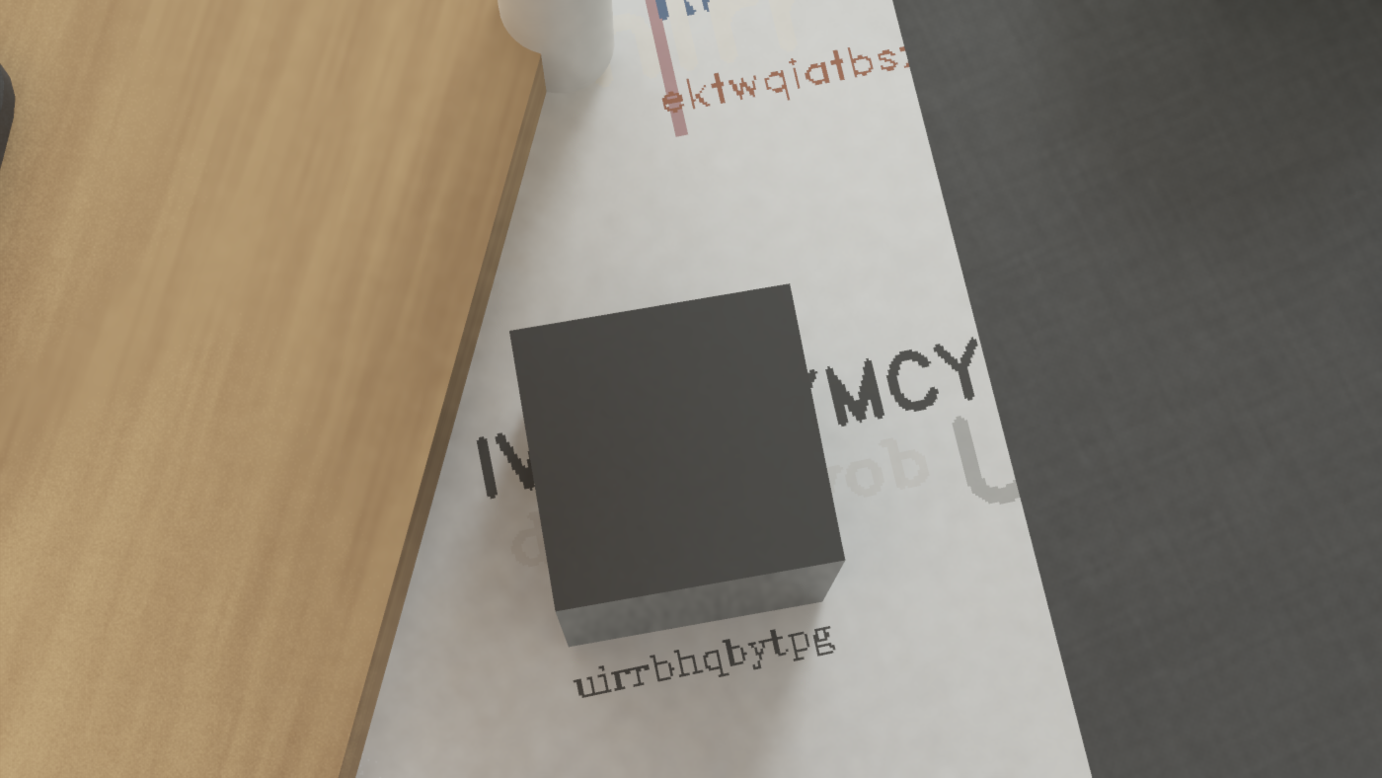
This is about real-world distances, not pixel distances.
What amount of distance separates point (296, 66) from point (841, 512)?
101 mm

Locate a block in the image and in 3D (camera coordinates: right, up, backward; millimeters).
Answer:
(677,464), at (-2, -9, -252)

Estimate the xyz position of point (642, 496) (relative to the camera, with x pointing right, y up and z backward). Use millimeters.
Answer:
(-6, -13, -251)

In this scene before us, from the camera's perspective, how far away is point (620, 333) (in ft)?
0.839

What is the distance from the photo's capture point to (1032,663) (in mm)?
283

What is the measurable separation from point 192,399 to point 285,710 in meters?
0.045

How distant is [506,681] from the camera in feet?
0.922

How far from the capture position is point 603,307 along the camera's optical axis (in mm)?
295

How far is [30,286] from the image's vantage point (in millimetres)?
279

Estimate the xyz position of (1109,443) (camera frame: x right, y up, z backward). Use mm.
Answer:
(61, -8, -291)

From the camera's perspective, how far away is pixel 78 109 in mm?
286

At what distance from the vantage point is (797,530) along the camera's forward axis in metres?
0.250

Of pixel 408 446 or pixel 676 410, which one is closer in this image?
pixel 676 410

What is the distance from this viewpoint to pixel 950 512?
0.944 feet

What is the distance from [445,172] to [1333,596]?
140 mm

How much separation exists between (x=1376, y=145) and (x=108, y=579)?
0.195 meters

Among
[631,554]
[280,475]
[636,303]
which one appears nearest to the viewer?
[631,554]

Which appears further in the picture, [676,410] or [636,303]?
[636,303]
